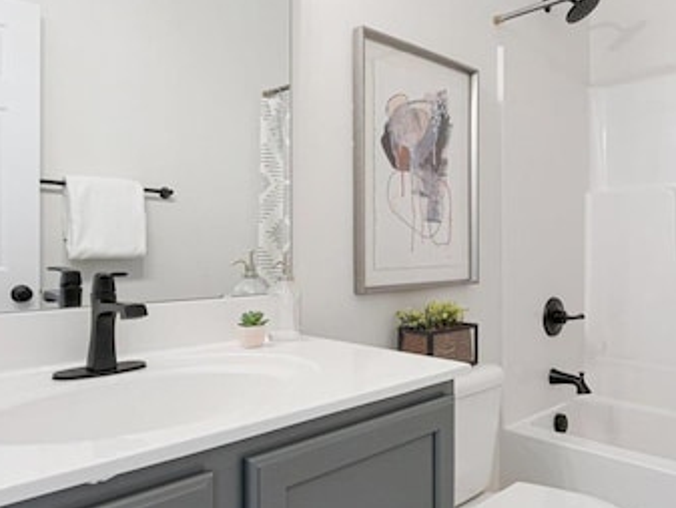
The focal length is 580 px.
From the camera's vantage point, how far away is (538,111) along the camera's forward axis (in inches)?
85.7

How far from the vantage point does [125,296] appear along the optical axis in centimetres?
123

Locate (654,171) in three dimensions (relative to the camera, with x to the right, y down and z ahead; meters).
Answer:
(1.33, -0.35, 2.25)

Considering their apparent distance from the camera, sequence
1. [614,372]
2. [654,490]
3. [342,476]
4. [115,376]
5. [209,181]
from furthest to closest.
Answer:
[614,372] → [654,490] → [209,181] → [115,376] → [342,476]

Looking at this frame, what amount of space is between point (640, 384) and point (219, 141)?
1942 millimetres

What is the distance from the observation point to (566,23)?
2.20 meters

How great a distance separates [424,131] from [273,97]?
0.51m

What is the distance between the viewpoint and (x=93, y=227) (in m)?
1.18

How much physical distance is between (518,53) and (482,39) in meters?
0.22

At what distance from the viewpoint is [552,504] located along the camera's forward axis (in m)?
1.40

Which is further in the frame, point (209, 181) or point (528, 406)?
point (528, 406)

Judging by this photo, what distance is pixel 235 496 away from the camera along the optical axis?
0.77 meters

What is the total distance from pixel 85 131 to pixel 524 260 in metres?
1.52

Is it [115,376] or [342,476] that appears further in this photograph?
[115,376]

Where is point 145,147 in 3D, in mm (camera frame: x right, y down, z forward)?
(-382, -217, 1246)

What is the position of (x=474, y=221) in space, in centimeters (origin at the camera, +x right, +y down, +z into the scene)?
(46, -11, 186)

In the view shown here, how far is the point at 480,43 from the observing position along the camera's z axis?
1936mm

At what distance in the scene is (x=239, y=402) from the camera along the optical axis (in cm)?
111

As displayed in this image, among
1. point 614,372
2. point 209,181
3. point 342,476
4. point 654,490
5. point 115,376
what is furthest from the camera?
point 614,372

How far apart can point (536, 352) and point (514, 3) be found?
1.32m

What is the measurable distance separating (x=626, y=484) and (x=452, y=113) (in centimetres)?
127

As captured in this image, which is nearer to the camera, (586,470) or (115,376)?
(115,376)

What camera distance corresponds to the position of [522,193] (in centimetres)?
210
